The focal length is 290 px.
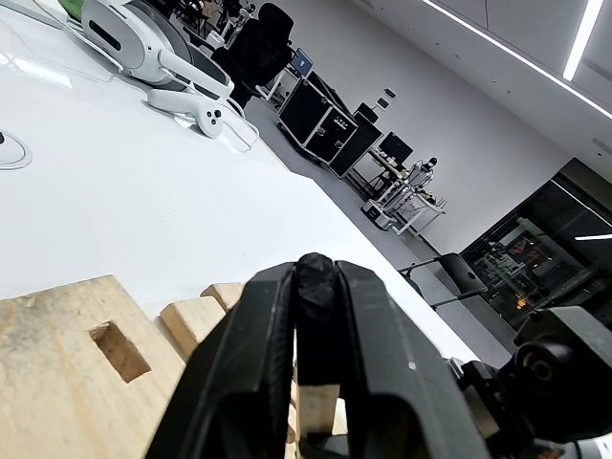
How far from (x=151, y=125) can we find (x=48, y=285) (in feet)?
1.086

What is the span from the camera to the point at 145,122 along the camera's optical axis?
0.423 metres

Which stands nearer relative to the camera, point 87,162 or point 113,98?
point 87,162

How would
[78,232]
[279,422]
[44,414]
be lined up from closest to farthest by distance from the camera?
[279,422]
[44,414]
[78,232]

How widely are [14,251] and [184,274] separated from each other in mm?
108

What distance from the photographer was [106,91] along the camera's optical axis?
0.419 metres

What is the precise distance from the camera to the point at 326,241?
0.533m

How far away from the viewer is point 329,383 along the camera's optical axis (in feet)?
0.273

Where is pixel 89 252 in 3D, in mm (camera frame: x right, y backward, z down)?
(-164, -215, 2)

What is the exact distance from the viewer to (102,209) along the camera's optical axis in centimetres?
25.3

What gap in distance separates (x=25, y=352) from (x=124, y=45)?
1.748ft

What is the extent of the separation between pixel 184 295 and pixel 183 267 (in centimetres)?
3.3

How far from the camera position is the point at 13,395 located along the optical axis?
11.7 cm

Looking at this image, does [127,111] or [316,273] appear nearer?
[316,273]

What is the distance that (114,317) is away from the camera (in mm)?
168

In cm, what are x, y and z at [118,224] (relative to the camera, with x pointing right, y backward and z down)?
(-16.8, -25.2, -2.2)

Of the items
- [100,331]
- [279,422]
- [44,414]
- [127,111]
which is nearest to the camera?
[279,422]

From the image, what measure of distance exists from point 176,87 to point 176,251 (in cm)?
42.2

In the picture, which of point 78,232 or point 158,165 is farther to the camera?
point 158,165

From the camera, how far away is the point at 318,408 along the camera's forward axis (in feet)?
0.294

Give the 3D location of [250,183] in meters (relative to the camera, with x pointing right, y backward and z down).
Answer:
(-0.109, -0.506, -0.117)

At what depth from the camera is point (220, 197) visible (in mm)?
402

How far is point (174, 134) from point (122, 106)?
0.072 meters
